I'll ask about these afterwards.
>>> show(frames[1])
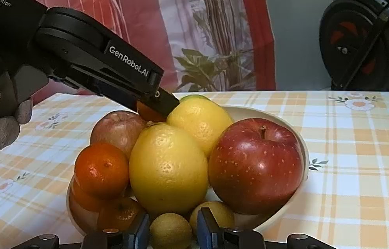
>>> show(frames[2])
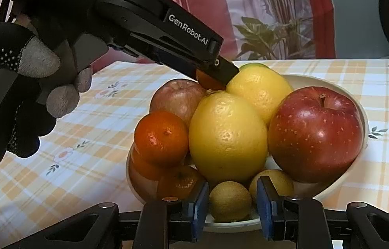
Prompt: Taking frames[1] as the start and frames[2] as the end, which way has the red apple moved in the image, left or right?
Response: right

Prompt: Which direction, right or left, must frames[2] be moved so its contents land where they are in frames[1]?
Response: left

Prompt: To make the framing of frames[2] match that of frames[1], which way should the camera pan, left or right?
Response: right

